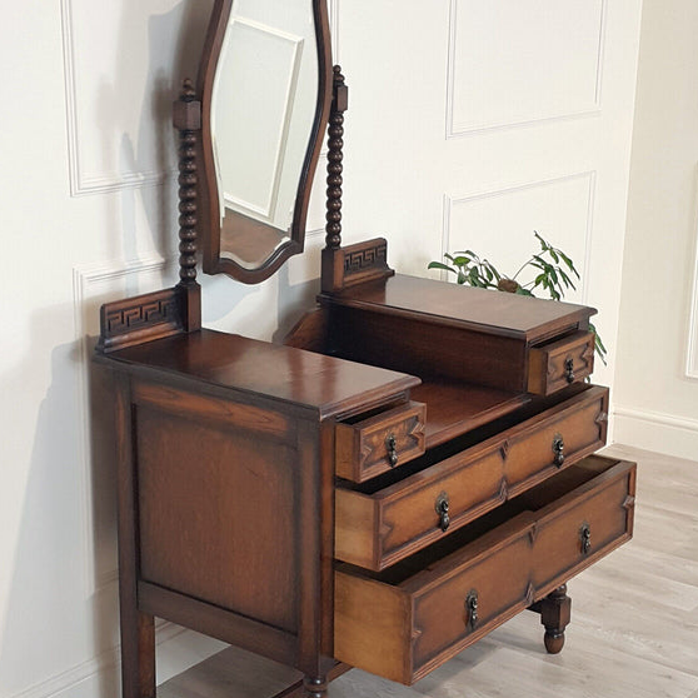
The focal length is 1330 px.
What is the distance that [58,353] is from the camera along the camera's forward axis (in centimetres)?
229

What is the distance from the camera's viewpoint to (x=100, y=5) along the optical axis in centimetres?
224

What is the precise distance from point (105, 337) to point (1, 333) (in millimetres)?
183

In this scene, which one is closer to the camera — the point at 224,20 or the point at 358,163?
the point at 224,20

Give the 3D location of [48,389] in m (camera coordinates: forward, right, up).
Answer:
(2.29, -0.52, -0.07)

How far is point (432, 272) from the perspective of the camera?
3166mm

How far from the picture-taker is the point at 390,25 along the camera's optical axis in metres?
2.87

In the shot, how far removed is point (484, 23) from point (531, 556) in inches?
54.0

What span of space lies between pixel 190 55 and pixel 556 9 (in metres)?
1.32

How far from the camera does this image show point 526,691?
8.69 feet

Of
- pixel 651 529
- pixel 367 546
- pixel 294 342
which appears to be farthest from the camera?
pixel 651 529

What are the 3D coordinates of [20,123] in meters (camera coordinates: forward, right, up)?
(2.16, -0.53, 0.37)

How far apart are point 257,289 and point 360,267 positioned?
28 centimetres

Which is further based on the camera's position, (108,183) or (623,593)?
(623,593)

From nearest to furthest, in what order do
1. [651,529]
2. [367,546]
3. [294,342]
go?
[367,546] < [294,342] < [651,529]

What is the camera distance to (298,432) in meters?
2.04

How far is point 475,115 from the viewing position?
10.5 feet

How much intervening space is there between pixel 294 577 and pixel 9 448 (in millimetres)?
544

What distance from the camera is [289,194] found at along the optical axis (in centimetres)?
257

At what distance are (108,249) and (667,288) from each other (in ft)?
6.99

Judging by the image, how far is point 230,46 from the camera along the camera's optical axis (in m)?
2.34

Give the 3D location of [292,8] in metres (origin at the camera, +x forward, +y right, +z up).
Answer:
(2.45, -0.10, 0.63)
